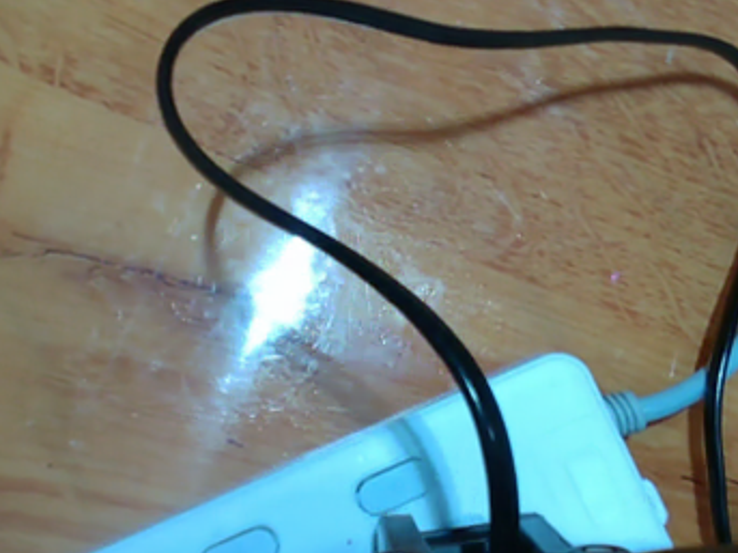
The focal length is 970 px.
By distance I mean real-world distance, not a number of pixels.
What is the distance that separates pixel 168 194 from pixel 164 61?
0.041m

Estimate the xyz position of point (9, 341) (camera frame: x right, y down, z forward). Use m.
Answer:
(-0.104, 0.019, 0.275)

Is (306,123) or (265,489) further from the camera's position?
(306,123)

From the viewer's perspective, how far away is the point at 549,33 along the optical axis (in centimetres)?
30.0

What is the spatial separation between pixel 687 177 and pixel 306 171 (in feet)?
0.368

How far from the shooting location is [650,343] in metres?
0.287

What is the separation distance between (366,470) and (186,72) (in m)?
0.133

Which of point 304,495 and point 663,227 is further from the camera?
point 663,227

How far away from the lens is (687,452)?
0.924 ft

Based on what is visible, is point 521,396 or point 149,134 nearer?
point 521,396

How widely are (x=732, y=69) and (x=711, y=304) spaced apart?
0.072 metres

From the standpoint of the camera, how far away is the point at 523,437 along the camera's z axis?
0.804 ft

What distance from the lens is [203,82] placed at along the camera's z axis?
0.959 feet

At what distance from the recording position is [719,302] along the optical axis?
0.953 ft

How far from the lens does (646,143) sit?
0.298 meters

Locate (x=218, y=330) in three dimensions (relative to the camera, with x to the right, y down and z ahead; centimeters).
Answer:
(-4.4, 1.6, 28.0)

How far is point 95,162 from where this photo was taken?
0.938 ft

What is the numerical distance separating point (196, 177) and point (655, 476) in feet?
0.516

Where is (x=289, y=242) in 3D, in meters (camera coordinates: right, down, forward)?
(-0.023, -0.010, 0.286)

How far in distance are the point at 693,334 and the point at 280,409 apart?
121 millimetres

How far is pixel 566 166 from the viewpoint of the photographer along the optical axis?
0.295m
